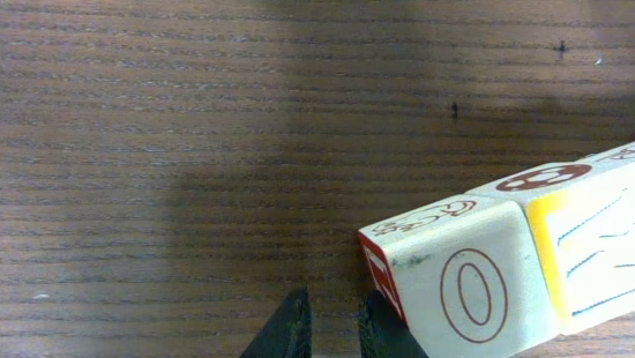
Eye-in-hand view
Query: What's the distance from my viewpoint to point (441,178)?
Result: 10 centimetres.
Query: Taking depth into account, what's the distance between point (455,245) and point (314,187)?
Result: 4 centimetres.
Query: How far is point (137,186) from me, looking through this camera?
Result: 10 centimetres.
Query: Can you tell how far point (634,86) is from the camera?
Result: 11 centimetres.
Query: How far does point (137,186) sit from point (441,178)?
Result: 8 centimetres.
Query: I need to know which is nearer the camera, point (455,245) or point (61,92).
Result: Point (455,245).
Query: Kindly provide the distance between point (410,12) and point (61,92).
Result: 9 centimetres.
